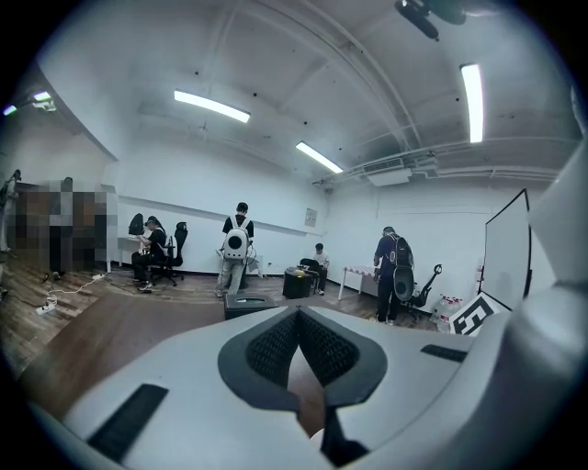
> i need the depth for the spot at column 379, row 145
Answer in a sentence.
It's roughly 2.74 m from the lens.
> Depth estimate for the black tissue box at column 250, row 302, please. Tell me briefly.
Maybe 0.56 m.
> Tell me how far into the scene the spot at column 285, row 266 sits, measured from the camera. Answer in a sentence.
The depth is 4.44 m.
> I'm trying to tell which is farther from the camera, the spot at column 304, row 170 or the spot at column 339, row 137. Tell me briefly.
The spot at column 304, row 170.
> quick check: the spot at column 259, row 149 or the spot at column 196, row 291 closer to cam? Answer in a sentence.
The spot at column 196, row 291 is closer.
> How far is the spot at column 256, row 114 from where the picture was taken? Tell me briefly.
About 2.36 m from the camera.
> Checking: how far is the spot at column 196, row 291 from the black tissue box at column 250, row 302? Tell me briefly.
Straight line: 2.50 m.
